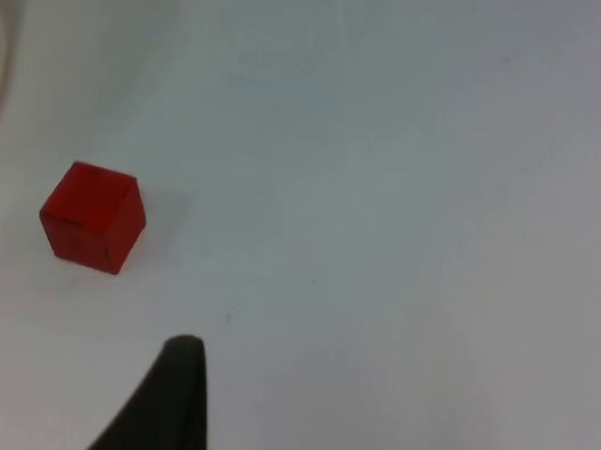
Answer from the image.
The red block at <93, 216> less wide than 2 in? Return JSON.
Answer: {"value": false}
